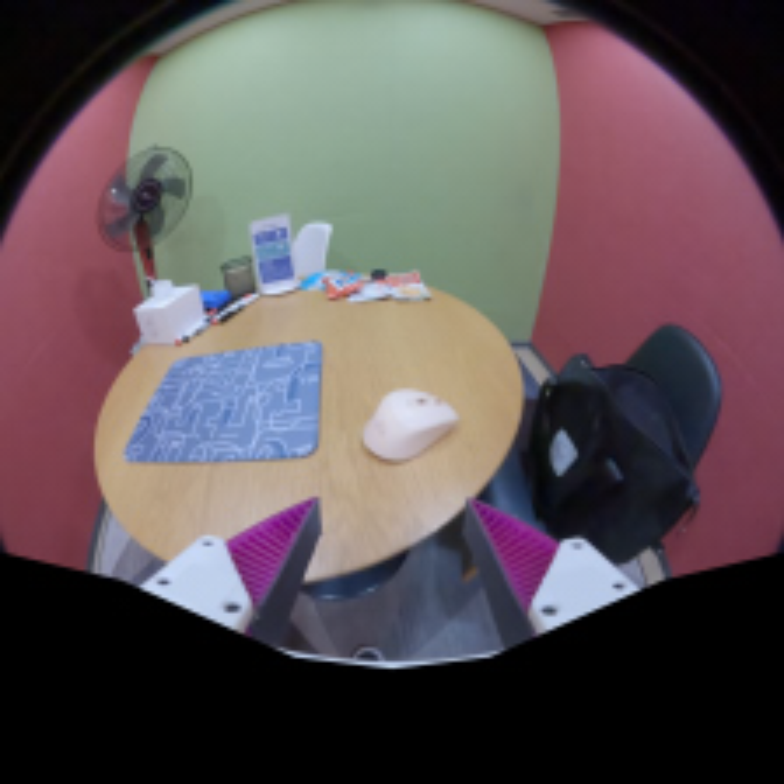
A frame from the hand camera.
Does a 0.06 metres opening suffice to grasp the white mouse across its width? No
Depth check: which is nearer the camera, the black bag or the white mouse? The white mouse.
